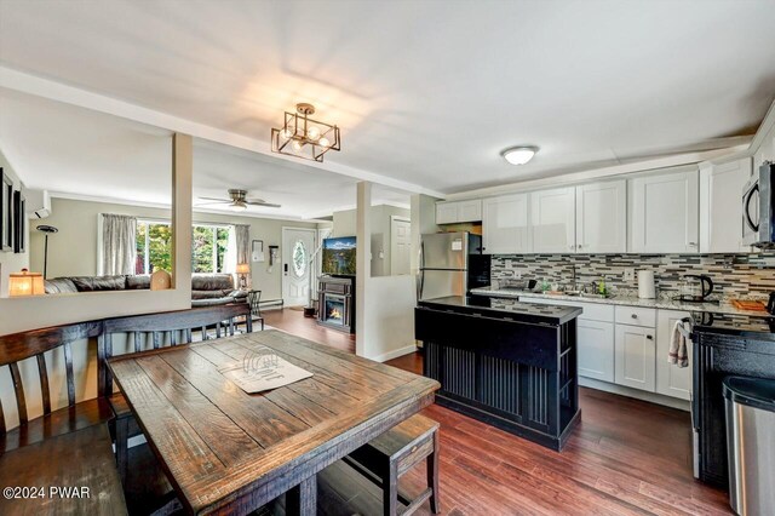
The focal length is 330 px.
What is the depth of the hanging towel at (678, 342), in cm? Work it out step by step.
Opposite edges: (680, 319), (678, 367)
Physical size ≈ 34.3 cm
Size in the image = √((680 − 678)² + (367 − 319)²) = 48 px
Distance = focal length × physical size / size in the image = 330 × 34.3 / 48 = 235.8 cm
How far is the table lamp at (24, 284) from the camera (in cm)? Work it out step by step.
Opposite edges: (8, 283), (44, 283)
Physical size ≈ 24.3 cm
Size in the image = 44 − 8 = 36 px
Distance = focal length × physical size / size in the image = 330 × 24.3 / 36 = 222.8 cm
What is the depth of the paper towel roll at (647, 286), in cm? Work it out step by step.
Opposite edges: (646, 269), (647, 299)
Physical size ≈ 30.7 cm
Size in the image = √((647 − 646)² + (299 − 269)²) = 30 px
Distance = focal length × physical size / size in the image = 330 × 30.7 / 30 = 337.7 cm
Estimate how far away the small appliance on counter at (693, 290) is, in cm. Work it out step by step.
Opposite edges: (679, 289), (713, 288)
Physical size ≈ 34.2 cm
Size in the image = √((713 − 679)² + (289 − 288)²) = 34 px
Distance = focal length × physical size / size in the image = 330 × 34.2 / 34 = 331.9 cm
